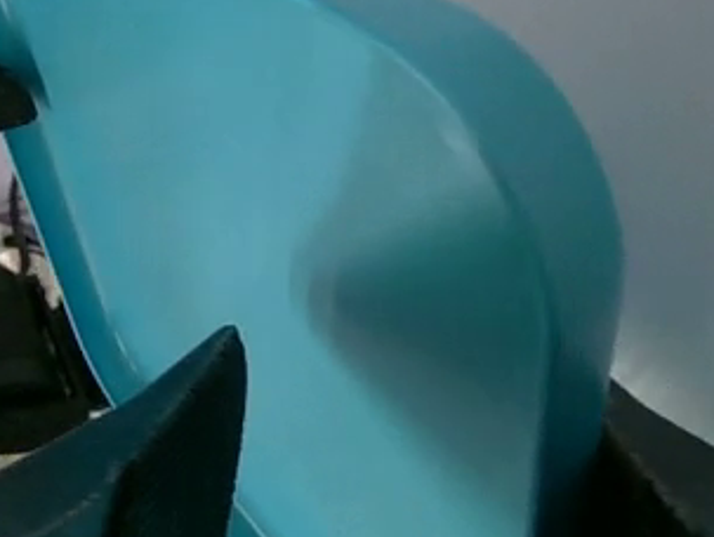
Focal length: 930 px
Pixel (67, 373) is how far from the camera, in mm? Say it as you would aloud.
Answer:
Four hundred forty-five millimetres.
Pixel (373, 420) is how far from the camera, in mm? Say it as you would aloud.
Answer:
One hundred fifty-three millimetres.
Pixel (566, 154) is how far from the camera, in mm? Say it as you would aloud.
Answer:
Eighty millimetres.
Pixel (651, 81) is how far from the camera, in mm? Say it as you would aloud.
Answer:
One hundred seventy-six millimetres.
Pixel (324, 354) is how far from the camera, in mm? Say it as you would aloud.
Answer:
One hundred fifty-eight millimetres.
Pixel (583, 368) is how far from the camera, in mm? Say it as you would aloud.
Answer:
Eighty-six millimetres.
